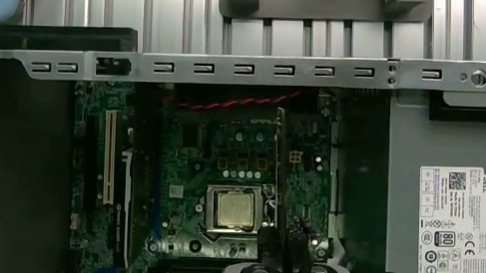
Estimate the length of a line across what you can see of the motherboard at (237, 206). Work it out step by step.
Physical size ~ 24.2 cm
Opposite edges: (70, 199), (329, 211)
Size in pixels = sqrt((329 - 70)**2 + (211 - 199)**2) = 259 px
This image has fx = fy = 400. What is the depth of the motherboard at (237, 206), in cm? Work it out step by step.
Depth = focal length * physical size / size in pixels = 400 * 24.2 / 259 = 37.4 cm
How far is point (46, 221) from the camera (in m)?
0.33
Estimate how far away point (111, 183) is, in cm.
35.6
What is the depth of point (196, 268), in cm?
36.5
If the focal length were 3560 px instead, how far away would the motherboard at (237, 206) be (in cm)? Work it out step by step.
Depth = focal length * physical size / size in pixels = 3560 * 24.2 / 259 = 332.6 cm
